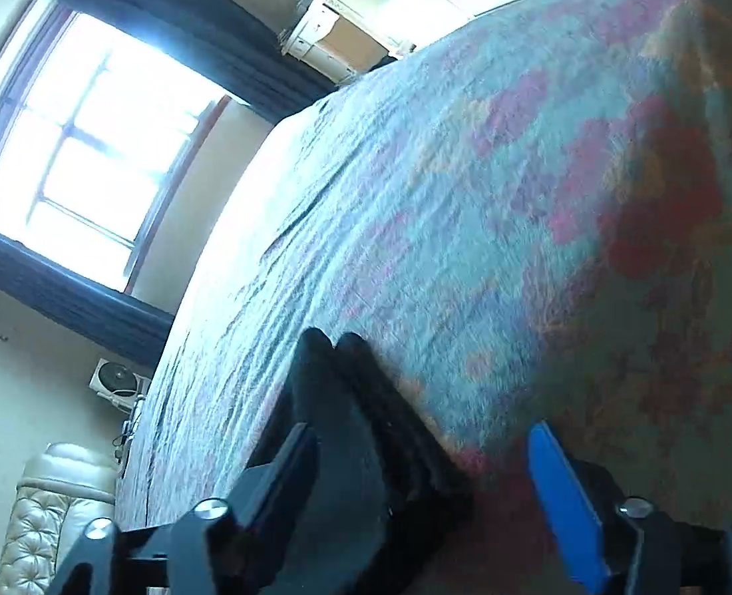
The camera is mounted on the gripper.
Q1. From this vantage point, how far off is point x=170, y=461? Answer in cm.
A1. 57

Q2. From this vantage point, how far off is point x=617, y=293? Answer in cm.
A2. 11

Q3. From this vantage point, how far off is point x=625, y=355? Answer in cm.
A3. 10

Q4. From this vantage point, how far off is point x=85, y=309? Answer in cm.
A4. 265

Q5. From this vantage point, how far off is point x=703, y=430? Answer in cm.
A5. 7

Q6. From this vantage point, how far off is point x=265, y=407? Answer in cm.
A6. 29

